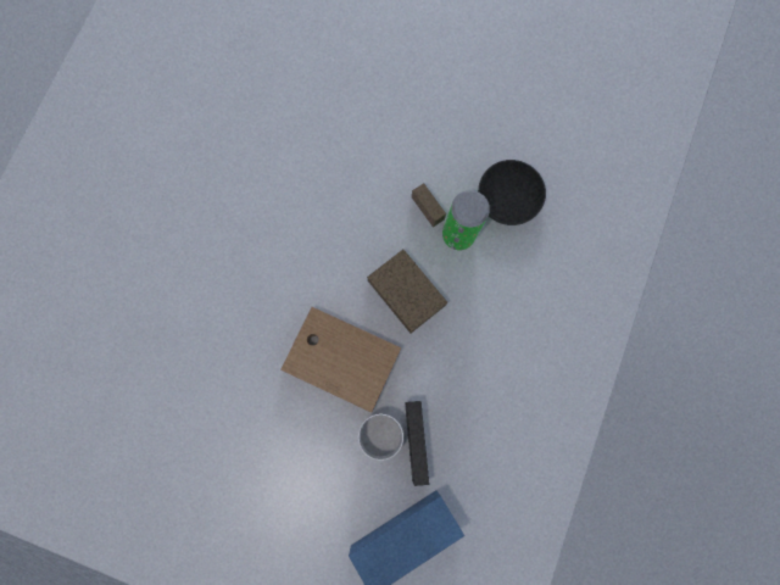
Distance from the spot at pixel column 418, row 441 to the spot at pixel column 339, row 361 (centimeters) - 16.3 cm
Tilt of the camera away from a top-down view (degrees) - 11 degrees
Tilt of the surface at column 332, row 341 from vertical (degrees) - 90 degrees
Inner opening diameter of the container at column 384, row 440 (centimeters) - 6.0 cm
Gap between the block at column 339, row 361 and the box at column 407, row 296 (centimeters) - 2.9 cm
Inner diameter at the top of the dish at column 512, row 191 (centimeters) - 10.0 cm
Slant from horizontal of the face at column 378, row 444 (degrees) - 0 degrees
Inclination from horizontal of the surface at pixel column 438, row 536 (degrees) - 0 degrees
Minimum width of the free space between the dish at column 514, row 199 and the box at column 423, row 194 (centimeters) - 5.7 cm
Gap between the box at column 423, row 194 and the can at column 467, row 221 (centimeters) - 0.6 cm
